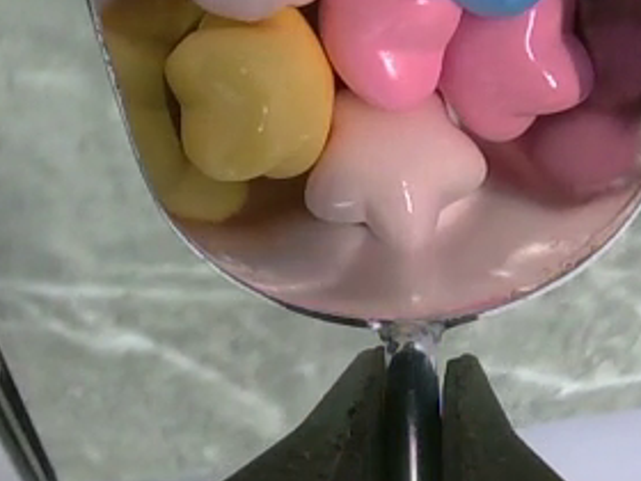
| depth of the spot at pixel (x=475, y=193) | 10.6 centimetres. |
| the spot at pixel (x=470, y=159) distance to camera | 10.4 centimetres. |
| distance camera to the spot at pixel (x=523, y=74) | 9.4 centimetres. |
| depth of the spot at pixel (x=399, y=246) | 10.7 centimetres. |
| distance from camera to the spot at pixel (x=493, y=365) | 35.3 centimetres. |
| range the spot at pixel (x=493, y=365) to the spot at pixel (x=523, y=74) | 27.2 centimetres. |
